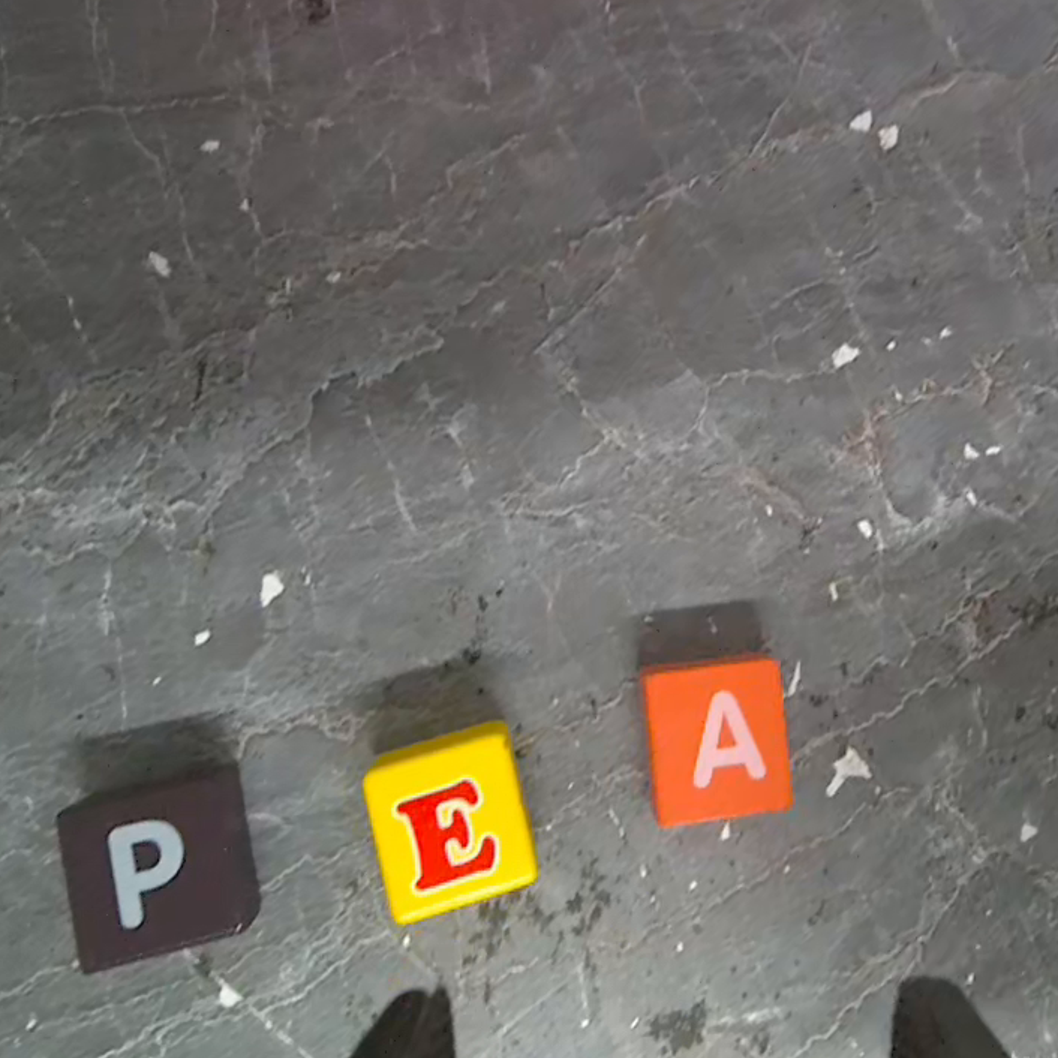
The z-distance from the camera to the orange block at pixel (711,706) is 21.2 cm.
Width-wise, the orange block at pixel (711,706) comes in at 2.9 cm.
